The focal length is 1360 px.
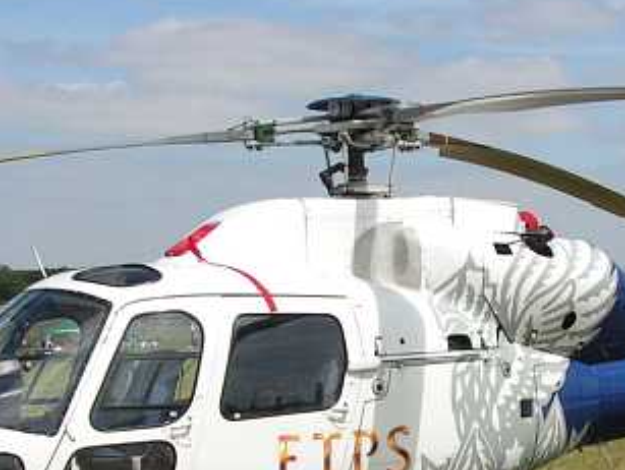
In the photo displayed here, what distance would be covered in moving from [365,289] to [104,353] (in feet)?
5.96

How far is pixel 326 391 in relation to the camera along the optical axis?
337 inches

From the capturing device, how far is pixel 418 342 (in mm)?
8960

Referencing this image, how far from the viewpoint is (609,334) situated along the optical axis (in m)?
10.1

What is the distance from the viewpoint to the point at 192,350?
8302 mm

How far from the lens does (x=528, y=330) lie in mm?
9591

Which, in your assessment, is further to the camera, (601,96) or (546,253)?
(546,253)

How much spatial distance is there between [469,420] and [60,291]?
2831 mm

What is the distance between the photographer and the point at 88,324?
8238 millimetres

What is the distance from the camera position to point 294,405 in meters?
8.46

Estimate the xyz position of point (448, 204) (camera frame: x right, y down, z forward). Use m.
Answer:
(0.95, -0.21, 9.42)

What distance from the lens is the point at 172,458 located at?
26.5 ft

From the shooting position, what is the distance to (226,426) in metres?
8.23

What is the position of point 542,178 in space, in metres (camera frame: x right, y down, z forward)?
(1.58, -0.39, 9.25)

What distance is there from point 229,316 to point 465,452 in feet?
6.51

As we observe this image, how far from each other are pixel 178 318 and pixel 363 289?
1320 mm

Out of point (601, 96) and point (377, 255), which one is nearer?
point (601, 96)

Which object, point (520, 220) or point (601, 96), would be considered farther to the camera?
point (520, 220)

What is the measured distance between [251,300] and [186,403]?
30.8 inches

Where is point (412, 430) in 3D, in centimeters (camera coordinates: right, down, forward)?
(65, 129, 889)

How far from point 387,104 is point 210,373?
1982mm
